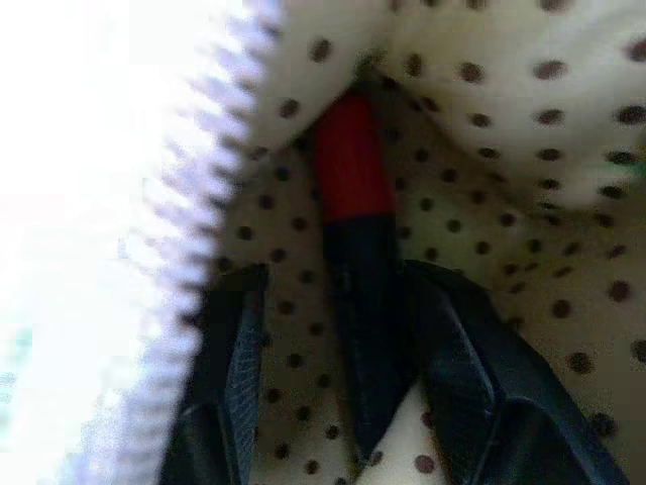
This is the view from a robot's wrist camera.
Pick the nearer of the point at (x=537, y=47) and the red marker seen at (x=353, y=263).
the point at (x=537, y=47)

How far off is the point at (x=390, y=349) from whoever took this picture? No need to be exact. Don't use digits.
four inches

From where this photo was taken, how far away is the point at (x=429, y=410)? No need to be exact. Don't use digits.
three inches

